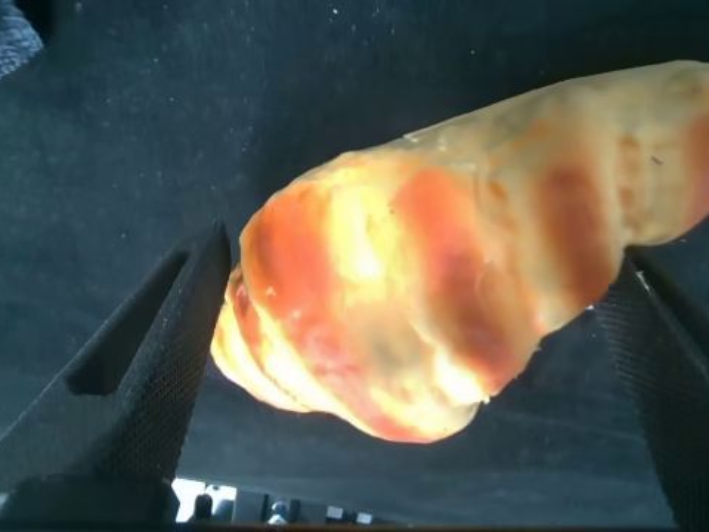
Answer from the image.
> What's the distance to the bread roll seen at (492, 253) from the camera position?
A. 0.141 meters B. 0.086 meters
B. 0.086 meters
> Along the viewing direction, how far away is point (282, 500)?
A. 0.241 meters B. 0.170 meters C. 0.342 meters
C. 0.342 meters
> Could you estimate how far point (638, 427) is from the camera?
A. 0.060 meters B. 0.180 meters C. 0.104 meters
B. 0.180 meters
